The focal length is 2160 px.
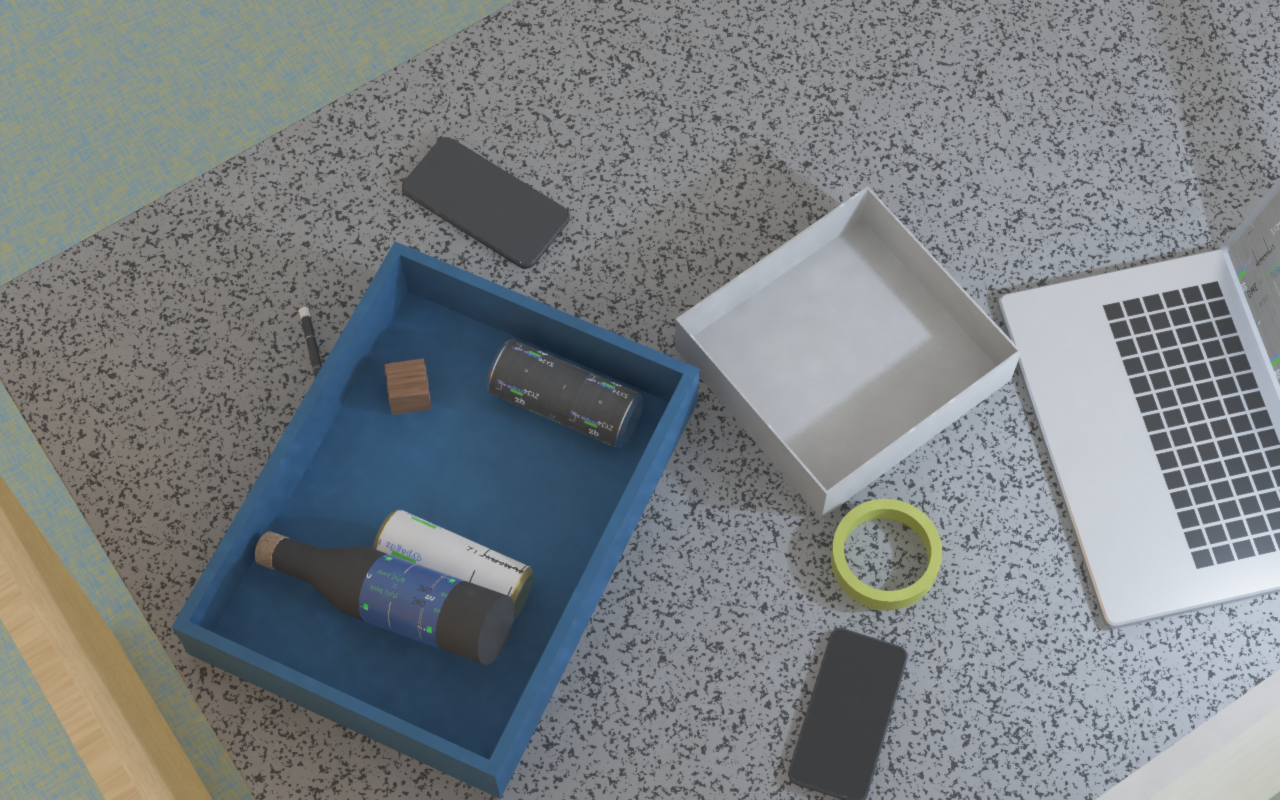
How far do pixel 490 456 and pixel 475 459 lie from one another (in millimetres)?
14

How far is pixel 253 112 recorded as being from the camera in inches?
122.28

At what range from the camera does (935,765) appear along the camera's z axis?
182.0 cm

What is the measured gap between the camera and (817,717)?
182.9 centimetres

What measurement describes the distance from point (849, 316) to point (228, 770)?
1.148 m

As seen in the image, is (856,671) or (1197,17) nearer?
(856,671)

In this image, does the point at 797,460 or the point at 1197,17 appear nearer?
the point at 797,460

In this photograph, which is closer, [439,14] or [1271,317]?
[1271,317]

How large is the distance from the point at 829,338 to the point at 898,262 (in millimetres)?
103

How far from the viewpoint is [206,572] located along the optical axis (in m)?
1.811

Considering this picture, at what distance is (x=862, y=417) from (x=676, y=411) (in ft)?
0.608

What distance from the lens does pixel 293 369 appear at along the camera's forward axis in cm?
197.1

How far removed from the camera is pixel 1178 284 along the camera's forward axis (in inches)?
78.46

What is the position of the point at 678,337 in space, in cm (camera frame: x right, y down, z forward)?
(3.5, -5.6, 195.0)

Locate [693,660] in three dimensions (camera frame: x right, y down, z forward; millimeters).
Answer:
(46, 224, 1858)

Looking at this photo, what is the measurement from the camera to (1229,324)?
1.975 meters

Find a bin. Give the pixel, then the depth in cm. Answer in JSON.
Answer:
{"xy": [845, 350], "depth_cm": 197.5}

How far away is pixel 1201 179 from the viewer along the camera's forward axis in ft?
6.733
